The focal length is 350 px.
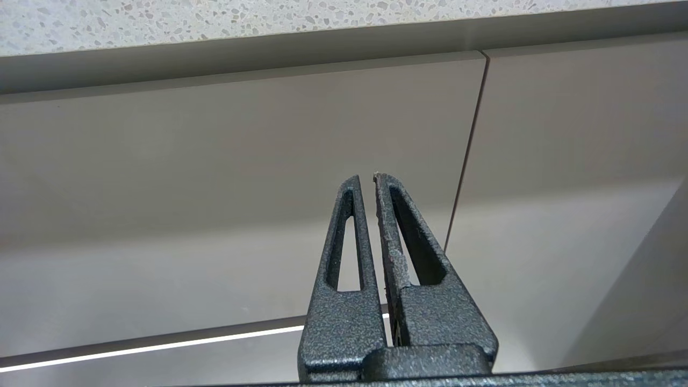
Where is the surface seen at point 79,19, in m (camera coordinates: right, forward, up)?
(-0.137, 0.179, 0.091)

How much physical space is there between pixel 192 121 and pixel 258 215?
106 mm

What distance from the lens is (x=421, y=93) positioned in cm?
26.2

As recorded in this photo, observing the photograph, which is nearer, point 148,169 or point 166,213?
point 148,169

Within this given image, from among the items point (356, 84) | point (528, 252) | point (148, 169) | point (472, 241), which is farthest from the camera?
point (528, 252)

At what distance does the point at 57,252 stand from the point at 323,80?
29.2cm

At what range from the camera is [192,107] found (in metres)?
0.242

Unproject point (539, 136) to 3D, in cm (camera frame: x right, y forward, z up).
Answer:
(17.3, 30.5, 5.1)

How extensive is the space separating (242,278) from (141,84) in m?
0.226

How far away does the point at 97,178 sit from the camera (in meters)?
0.269

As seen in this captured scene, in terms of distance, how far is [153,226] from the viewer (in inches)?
12.23

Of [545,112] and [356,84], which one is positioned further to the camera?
[545,112]

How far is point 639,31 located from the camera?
0.259 meters

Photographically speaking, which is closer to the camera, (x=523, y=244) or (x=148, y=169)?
(x=148, y=169)

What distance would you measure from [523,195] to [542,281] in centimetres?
19.8

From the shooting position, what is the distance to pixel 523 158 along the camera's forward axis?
32.0cm

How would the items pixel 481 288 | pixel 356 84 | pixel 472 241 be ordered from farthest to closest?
1. pixel 481 288
2. pixel 472 241
3. pixel 356 84

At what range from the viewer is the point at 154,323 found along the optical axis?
0.422m

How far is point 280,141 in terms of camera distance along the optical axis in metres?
0.272

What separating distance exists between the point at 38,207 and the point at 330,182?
0.781ft

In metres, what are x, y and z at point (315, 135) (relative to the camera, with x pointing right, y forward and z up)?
(-0.022, 0.273, 0.046)

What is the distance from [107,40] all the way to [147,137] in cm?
8.0

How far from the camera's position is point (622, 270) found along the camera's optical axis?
0.491 meters
